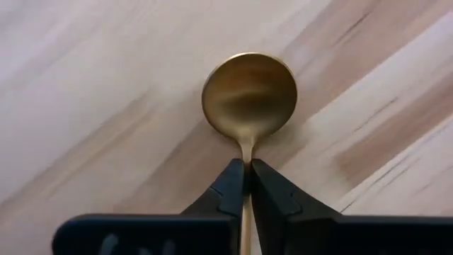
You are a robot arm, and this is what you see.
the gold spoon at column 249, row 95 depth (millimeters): 101
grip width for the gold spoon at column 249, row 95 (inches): 1.5
